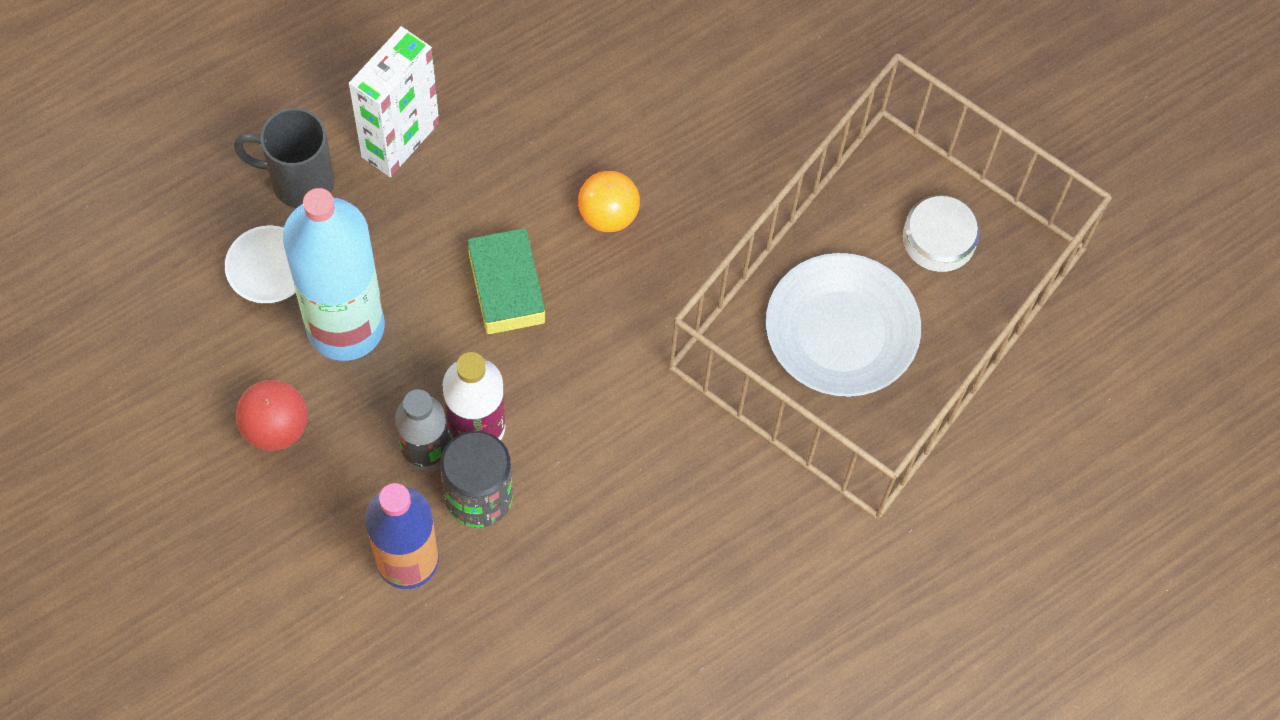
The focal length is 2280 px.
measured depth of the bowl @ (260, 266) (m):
2.58
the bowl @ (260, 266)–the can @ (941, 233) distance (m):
0.77
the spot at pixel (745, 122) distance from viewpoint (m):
2.67
